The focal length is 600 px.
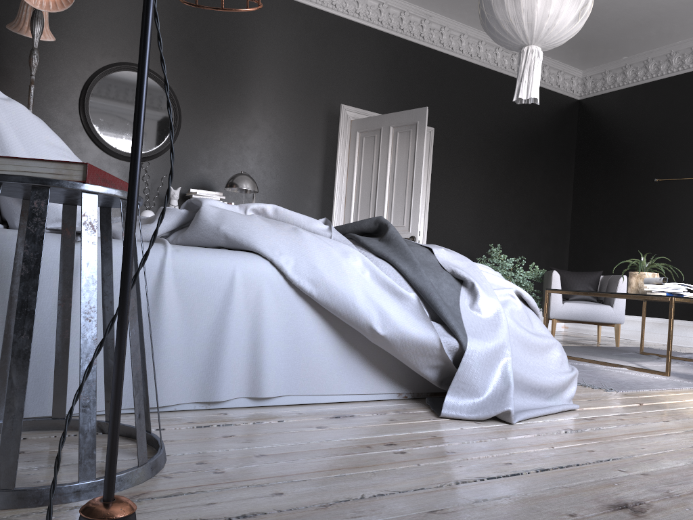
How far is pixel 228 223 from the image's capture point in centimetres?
235

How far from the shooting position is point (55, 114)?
17.5 ft

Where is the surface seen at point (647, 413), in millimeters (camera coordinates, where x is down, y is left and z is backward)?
(642, -1367, -2727)

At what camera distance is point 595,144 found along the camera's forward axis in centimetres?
885

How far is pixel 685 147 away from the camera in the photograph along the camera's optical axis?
7.71 meters

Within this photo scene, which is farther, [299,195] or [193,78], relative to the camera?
[299,195]

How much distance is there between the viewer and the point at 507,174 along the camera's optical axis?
27.4ft

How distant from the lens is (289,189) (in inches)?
259

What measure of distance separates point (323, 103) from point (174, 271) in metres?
5.09

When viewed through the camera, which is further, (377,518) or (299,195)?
(299,195)

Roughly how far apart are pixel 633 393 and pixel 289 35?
508cm

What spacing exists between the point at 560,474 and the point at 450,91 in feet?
22.3

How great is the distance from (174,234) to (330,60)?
490 centimetres

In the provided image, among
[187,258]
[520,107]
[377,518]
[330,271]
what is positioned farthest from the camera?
[520,107]

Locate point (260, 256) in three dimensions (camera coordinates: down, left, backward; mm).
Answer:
(-60, 326, -2283)

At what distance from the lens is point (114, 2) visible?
557 centimetres

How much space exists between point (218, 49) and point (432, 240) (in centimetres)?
342

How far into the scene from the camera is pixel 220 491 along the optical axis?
1.36 m

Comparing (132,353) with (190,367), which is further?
(190,367)

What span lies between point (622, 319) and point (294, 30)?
4.77 metres

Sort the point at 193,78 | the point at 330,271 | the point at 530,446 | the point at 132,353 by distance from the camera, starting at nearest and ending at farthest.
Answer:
the point at 132,353, the point at 530,446, the point at 330,271, the point at 193,78

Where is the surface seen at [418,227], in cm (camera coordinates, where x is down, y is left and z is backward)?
(-46, -75, -622)

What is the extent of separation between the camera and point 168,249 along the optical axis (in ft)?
6.82
